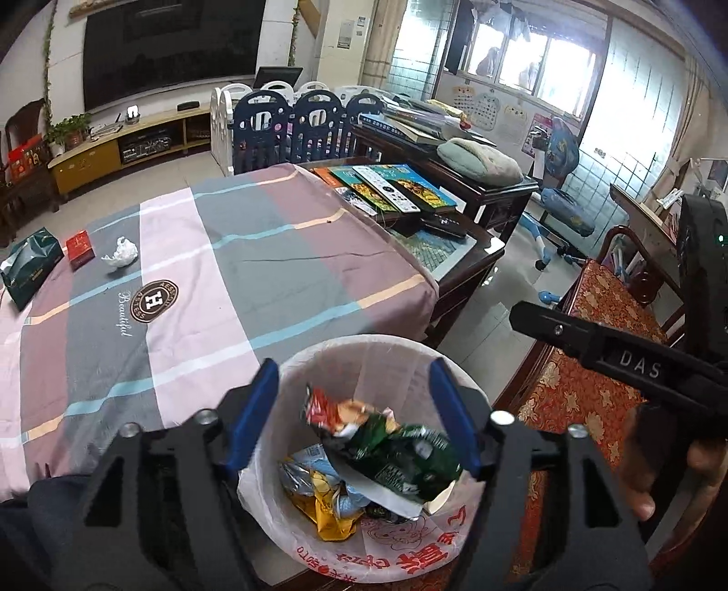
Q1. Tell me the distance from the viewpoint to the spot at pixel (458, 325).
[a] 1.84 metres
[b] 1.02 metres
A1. b

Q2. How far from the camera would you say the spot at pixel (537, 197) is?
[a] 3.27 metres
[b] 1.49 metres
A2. b

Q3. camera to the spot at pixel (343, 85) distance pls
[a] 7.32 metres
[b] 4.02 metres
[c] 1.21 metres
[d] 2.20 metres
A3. d

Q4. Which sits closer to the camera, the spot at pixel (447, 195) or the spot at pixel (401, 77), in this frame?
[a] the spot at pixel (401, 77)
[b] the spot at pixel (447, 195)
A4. b

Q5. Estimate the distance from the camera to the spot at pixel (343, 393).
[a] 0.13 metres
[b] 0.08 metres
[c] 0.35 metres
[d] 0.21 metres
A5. c

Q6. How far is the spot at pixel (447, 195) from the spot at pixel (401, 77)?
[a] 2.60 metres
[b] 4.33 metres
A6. a

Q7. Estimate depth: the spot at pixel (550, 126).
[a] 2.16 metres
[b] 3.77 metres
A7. a

